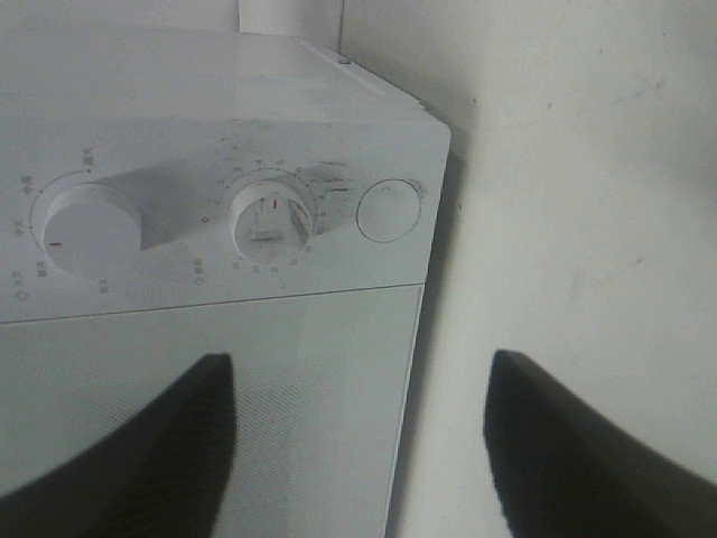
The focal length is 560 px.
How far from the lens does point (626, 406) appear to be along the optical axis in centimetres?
20.4

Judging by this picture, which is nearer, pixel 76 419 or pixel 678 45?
pixel 678 45

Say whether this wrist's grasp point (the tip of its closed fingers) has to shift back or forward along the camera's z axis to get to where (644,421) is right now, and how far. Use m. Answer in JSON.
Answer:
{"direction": "forward", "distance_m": 0.076}

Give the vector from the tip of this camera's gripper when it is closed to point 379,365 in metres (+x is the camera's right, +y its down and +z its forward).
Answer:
(0.012, 0.040, 0.217)

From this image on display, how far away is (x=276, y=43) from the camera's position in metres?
0.483

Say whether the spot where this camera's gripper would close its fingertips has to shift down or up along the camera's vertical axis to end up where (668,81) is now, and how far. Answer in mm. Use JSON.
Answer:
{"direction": "up", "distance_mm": 84}

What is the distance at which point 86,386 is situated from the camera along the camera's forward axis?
280 millimetres

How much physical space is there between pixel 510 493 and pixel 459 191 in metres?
0.221

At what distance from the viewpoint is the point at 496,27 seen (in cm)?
27.0

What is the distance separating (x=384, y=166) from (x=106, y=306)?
148 mm

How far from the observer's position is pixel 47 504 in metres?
0.065

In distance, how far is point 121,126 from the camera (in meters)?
0.232

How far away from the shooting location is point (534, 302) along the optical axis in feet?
0.825

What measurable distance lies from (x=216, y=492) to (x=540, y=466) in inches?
2.35

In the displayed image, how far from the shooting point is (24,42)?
0.364m

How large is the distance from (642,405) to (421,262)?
13.8cm

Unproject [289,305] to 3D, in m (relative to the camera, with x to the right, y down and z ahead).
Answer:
(-0.036, 0.031, 0.297)

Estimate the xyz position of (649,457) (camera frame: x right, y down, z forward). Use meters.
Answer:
(0.040, 0.029, 0.078)

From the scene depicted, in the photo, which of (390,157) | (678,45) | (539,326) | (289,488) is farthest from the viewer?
(289,488)

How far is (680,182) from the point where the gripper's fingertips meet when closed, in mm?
127

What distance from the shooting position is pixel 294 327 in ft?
1.000

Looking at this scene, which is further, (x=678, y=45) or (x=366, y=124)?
(x=366, y=124)

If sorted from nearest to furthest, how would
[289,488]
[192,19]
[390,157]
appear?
[390,157], [289,488], [192,19]

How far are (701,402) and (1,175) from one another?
0.266m

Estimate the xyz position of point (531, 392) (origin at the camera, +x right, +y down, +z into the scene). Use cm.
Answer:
(3.0, 2.5, 9.7)

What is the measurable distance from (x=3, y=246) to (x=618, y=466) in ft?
0.813

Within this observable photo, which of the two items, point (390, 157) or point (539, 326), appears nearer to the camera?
point (539, 326)
